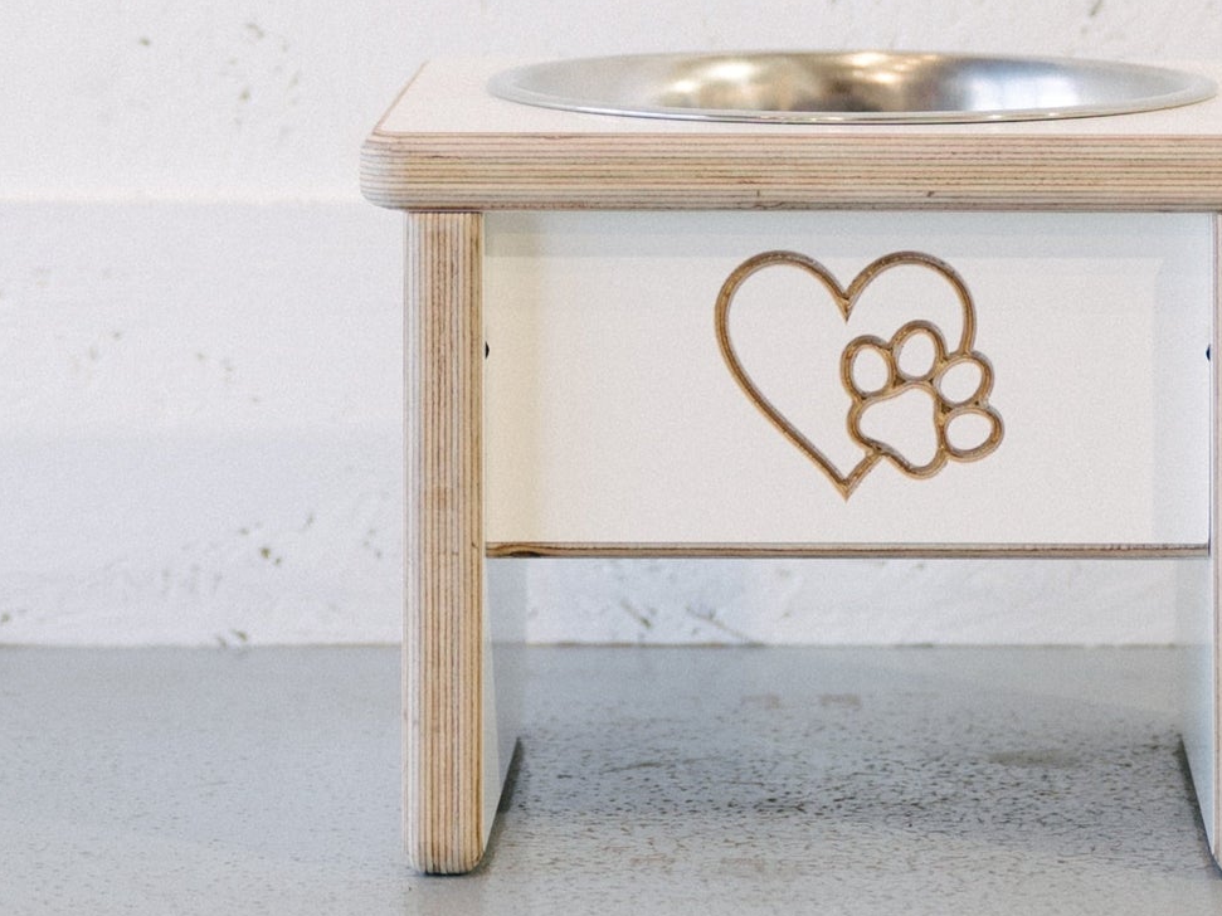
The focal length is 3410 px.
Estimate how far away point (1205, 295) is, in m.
0.812
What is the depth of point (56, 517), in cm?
100.5
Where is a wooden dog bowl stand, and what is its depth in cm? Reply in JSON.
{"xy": [733, 462], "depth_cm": 82.0}
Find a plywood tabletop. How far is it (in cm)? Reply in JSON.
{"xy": [847, 164], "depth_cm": 79.8}
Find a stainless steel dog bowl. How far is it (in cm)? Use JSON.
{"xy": [850, 91], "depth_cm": 92.5}
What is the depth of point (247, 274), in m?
1.005
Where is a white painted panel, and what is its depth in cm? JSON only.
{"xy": [794, 410], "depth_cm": 81.9}
